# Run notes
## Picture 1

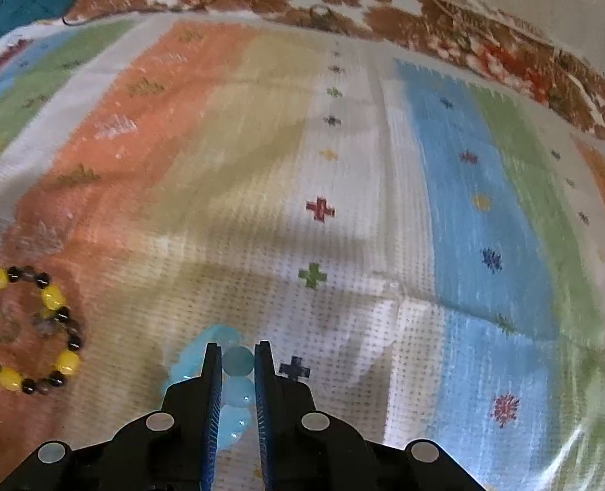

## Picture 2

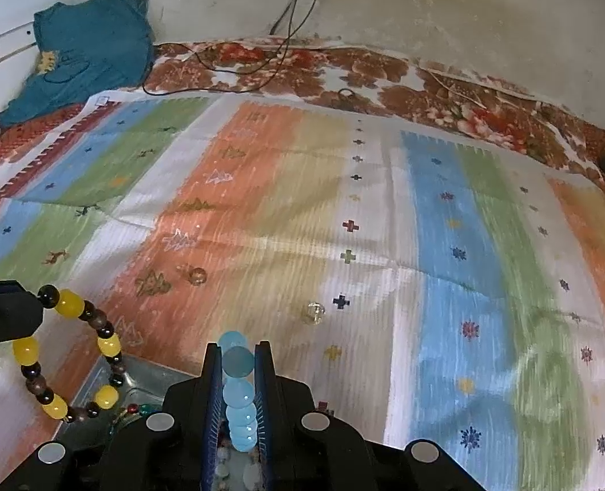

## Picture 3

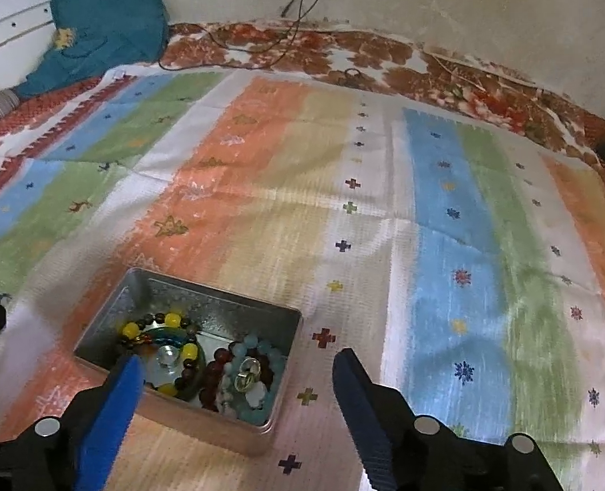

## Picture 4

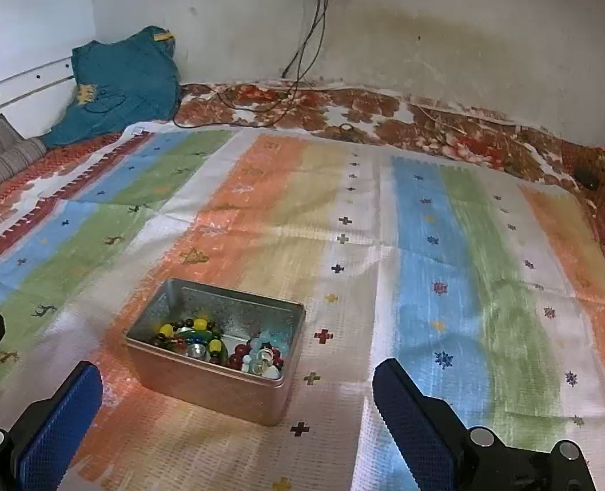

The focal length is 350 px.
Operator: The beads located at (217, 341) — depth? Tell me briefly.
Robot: 33.7 centimetres, roughly.
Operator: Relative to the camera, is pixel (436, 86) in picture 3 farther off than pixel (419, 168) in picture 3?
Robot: yep
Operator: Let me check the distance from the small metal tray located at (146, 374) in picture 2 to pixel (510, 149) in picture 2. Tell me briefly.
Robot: Roughly 80.8 centimetres in a straight line.
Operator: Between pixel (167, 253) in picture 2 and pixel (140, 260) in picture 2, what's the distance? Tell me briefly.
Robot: 3.1 centimetres or so.
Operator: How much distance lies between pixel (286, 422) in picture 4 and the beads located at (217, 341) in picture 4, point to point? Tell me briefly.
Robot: Around 11.2 centimetres.
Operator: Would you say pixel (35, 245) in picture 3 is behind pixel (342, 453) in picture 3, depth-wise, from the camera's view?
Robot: yep
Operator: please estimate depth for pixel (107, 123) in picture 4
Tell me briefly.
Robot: Roughly 86.8 centimetres.
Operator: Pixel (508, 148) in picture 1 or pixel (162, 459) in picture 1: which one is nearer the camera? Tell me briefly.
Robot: Looks like pixel (162, 459) in picture 1.
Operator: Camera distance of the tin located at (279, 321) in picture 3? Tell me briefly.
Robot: Close to 25.0 centimetres.
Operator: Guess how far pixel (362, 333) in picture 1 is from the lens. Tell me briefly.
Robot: It's about 19.2 centimetres away.
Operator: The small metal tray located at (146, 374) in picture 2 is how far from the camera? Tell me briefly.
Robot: The depth is 22.0 centimetres.
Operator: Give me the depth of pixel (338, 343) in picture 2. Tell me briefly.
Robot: The depth is 30.5 centimetres.
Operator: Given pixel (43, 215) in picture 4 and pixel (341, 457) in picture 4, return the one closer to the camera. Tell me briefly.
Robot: Pixel (341, 457) in picture 4.
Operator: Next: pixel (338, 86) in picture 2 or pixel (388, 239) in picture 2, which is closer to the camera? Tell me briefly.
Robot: Pixel (388, 239) in picture 2, by the look of it.
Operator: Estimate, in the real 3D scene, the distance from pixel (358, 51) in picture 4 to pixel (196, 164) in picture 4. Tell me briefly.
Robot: ~67.2 centimetres
